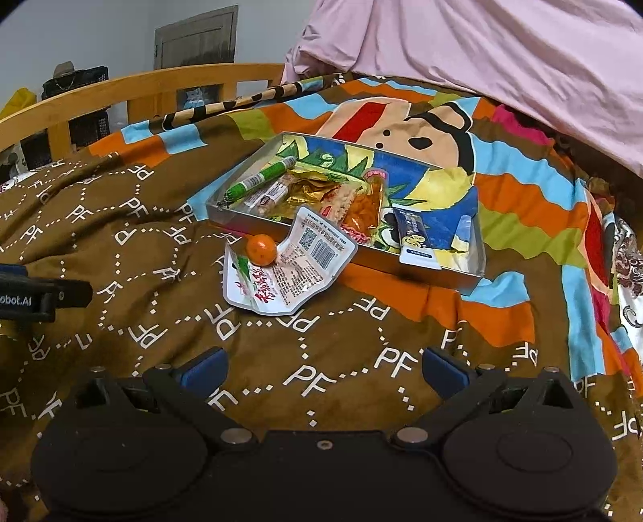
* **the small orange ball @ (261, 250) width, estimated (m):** 0.033
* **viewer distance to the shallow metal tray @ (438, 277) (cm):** 31.5
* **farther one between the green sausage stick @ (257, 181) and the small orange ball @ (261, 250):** green sausage stick
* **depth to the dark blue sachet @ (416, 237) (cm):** 33.2
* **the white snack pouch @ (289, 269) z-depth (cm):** 30.4
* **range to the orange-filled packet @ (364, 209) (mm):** 371
